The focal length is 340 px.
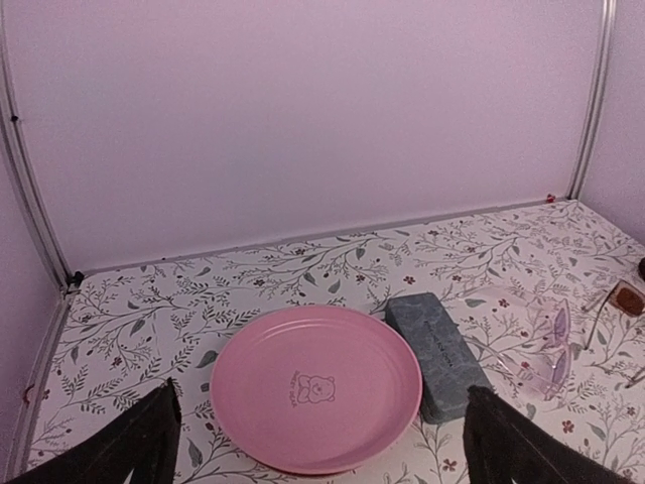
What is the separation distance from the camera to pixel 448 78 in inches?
20.53

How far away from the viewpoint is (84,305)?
423 mm

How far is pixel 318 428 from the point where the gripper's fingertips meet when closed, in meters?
0.219

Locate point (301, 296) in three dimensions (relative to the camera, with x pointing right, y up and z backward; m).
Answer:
(-0.023, -0.080, -0.453)

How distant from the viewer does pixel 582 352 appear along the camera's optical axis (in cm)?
33.9

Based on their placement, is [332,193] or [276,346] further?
[332,193]

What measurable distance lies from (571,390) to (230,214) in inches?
21.52

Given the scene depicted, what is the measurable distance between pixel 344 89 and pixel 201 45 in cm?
22.1

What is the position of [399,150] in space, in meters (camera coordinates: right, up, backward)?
(0.138, 0.149, -0.570)

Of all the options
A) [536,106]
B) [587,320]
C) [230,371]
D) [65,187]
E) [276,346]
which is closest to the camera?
[230,371]

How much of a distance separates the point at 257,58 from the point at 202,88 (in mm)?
87

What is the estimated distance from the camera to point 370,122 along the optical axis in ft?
1.738

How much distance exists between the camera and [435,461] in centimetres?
25.6

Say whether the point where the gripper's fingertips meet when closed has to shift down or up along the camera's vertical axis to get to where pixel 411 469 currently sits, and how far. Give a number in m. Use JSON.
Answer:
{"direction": "down", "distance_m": 0.156}

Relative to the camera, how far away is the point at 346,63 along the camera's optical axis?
46.8 centimetres

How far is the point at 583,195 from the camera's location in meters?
0.742

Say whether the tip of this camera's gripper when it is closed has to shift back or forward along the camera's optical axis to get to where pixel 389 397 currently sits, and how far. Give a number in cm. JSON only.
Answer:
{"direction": "forward", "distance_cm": 20.6}

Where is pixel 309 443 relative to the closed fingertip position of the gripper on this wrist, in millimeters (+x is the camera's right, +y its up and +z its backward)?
(-9, -128, -170)

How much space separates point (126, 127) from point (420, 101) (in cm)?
46.6

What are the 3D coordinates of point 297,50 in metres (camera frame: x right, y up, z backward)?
(-0.031, 0.265, -0.440)

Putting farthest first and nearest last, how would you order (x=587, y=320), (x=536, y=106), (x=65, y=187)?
(x=536, y=106), (x=65, y=187), (x=587, y=320)

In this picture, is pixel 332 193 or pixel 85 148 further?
pixel 332 193

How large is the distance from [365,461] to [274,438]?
84 mm

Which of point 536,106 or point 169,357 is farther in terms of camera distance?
point 536,106

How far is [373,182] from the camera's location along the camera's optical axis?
588 mm

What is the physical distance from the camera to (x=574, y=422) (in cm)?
26.2

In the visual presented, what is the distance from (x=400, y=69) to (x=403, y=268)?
31.5 centimetres
